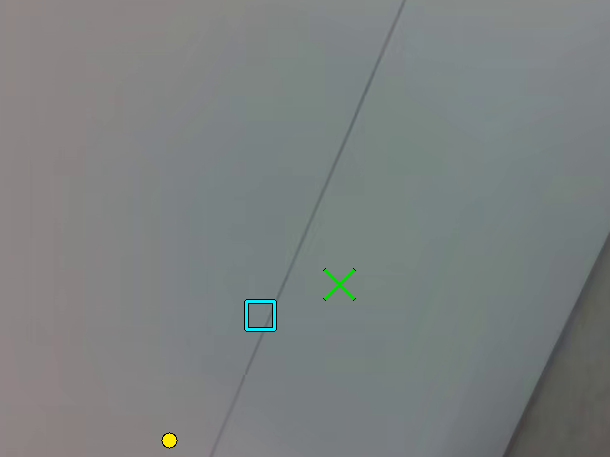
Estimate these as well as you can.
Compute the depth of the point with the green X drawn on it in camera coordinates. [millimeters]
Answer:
544
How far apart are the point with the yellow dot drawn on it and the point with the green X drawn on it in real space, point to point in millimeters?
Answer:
160
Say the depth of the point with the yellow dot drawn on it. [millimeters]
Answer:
465
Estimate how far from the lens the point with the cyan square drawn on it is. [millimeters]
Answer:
487
